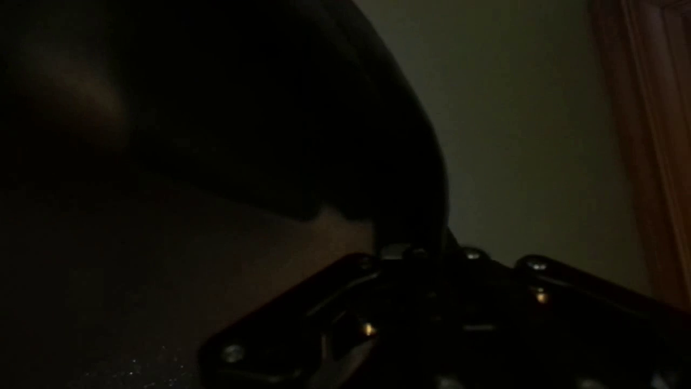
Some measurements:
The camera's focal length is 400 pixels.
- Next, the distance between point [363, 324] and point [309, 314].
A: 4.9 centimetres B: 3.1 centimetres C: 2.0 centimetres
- B
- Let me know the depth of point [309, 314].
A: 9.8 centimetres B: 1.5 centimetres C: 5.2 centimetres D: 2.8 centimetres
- A
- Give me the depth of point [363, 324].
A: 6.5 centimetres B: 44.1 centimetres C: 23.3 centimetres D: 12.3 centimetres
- D
